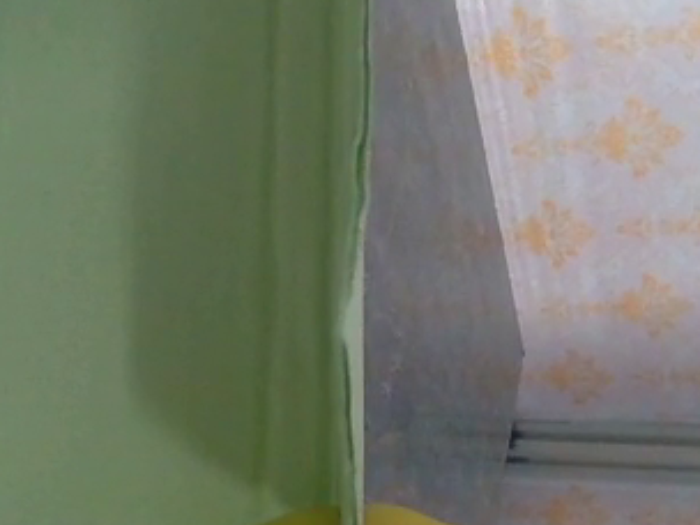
Prompt: Which is the more faraway one, the surface at (x=482, y=376) or the surface at (x=10, y=339)? Answer in JSON.
Response: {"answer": "surface at (x=482, y=376)"}

Prompt: What depth would a depth sensor at the camera report for the surface at (x=641, y=392)? [inches] Answer in JSON.
Response: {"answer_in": 27.8}

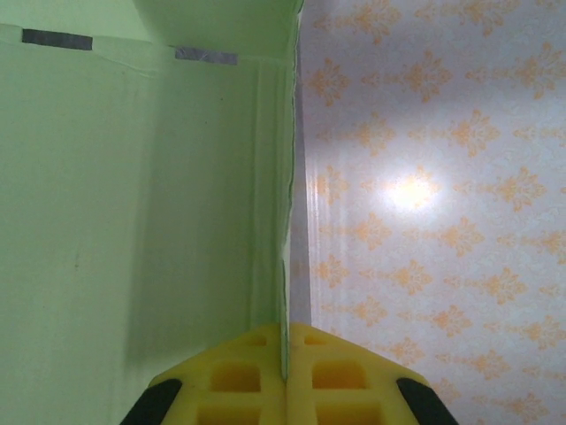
Prompt: Which is the more faraway one, the surface at (x=333, y=184) or the surface at (x=466, y=39)? Answer in JSON.
Response: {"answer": "surface at (x=333, y=184)"}

Prompt: What depth would a depth sensor at the camera report for the surface at (x=456, y=380)? [inches] Answer in JSON.
Response: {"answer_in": 22.0}

